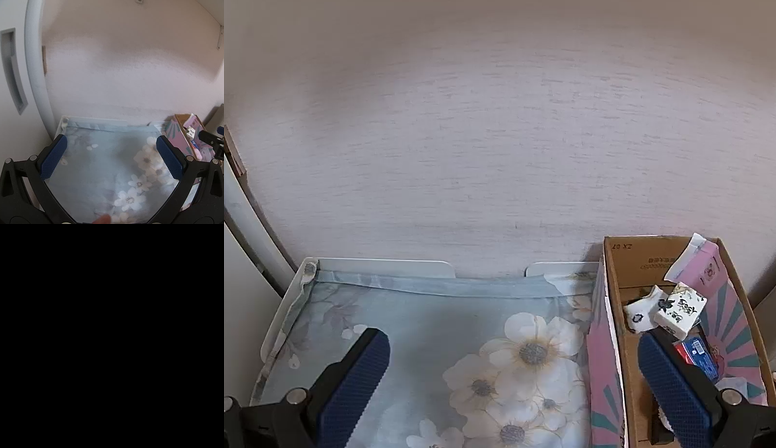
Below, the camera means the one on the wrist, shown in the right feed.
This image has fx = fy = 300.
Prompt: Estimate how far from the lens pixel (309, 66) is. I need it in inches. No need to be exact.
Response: 9

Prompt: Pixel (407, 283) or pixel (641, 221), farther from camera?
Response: pixel (407, 283)

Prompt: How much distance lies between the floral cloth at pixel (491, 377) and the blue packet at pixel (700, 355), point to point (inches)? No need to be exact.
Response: 10

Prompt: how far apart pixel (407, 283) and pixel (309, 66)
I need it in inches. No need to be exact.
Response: 13

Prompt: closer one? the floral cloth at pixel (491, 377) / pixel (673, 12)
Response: pixel (673, 12)

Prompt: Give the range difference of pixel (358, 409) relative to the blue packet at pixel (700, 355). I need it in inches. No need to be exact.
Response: -8

